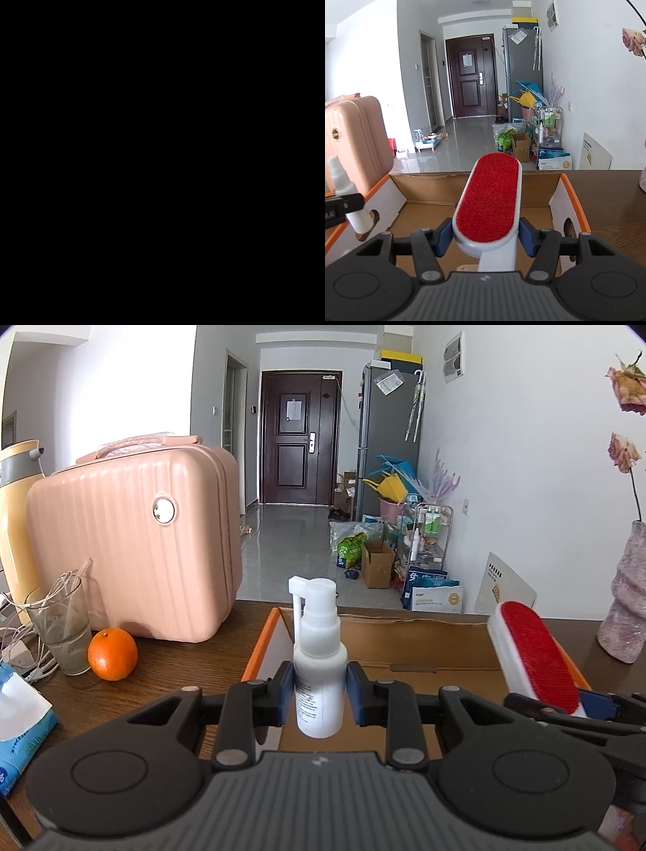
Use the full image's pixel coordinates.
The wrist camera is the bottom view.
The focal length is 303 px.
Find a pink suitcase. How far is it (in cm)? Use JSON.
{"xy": [133, 543], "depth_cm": 27.8}
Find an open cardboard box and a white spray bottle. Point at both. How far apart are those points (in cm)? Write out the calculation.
Open cardboard box: pixel (424, 638), depth ≈ 32.4 cm
White spray bottle: pixel (319, 665), depth ≈ 12.8 cm
Gap across the image ≈ 11.8 cm
Depth gap = 32.4 − 12.8 = 19.6 cm
Distance = √(gap across the image² + depth gap²) = √(11.8² + 19.6²) = 22.9 cm
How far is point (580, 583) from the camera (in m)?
0.678
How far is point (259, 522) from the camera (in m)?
3.627
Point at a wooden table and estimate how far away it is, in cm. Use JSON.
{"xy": [194, 661], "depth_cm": 33.4}
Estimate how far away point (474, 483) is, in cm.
146.2
